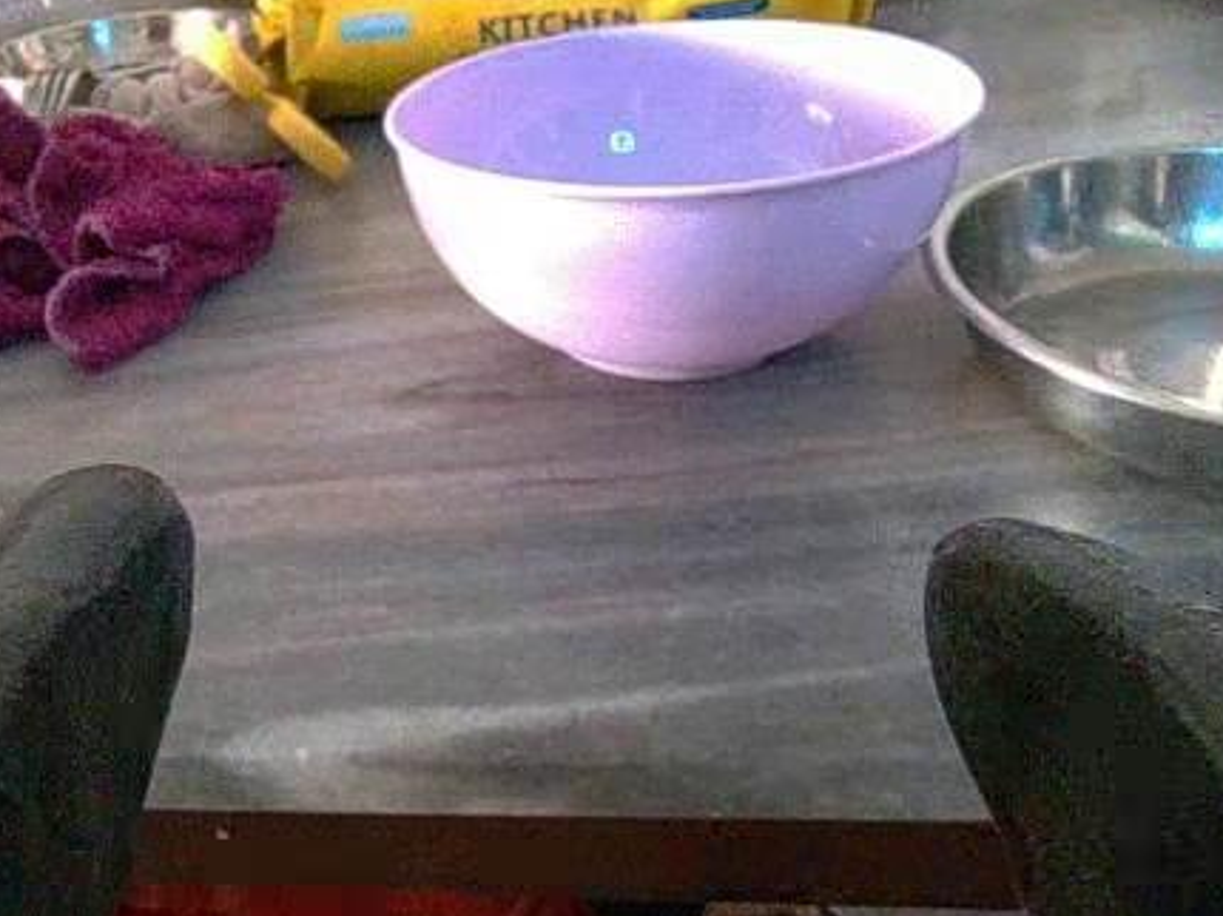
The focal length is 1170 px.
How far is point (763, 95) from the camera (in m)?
0.32
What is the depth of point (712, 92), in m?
0.33
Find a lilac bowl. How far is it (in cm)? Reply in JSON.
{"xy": [684, 197], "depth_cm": 22.6}
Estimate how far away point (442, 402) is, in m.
0.30
